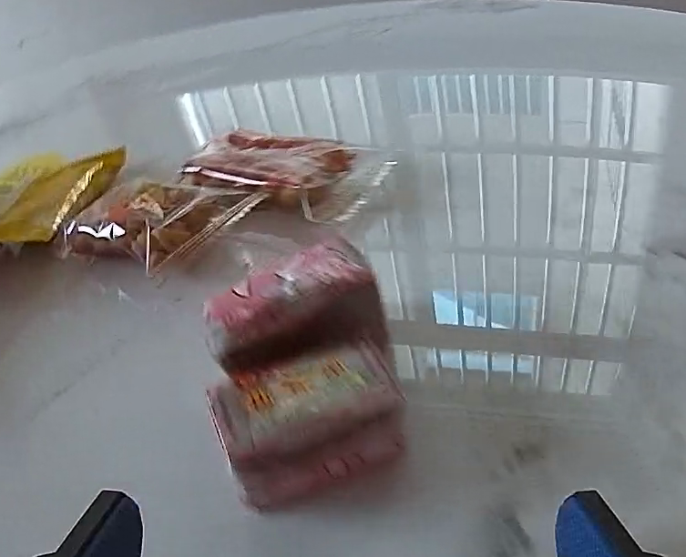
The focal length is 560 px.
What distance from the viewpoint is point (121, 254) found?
0.781 feet

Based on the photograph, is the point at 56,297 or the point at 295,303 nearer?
the point at 295,303

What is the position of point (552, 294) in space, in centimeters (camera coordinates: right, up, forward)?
(6.9, -0.4, 17.6)

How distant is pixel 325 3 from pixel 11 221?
961 mm

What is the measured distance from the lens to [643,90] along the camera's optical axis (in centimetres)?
27.9

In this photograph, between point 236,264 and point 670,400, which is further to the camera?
point 236,264

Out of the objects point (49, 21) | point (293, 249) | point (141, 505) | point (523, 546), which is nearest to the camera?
point (523, 546)

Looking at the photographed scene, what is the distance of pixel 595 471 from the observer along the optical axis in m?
0.13

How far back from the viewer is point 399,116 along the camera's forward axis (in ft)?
0.97

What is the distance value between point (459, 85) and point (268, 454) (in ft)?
0.84

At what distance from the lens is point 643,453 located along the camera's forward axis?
0.416ft

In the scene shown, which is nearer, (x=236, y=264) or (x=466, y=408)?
(x=466, y=408)

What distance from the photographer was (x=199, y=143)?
32.4 cm

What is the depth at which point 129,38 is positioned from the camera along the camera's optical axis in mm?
1213

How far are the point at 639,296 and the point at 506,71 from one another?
0.20 m

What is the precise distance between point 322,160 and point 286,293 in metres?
0.10

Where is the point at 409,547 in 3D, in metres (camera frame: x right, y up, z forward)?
(0.016, -0.064, 0.123)

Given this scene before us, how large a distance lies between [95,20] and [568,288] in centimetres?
139.4

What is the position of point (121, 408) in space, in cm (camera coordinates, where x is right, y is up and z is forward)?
(-7.6, -4.3, 17.6)

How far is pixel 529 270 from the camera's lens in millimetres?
186

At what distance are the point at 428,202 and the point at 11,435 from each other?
0.619ft

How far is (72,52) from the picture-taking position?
4.168ft

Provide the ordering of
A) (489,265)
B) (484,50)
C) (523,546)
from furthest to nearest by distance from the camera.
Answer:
1. (484,50)
2. (489,265)
3. (523,546)
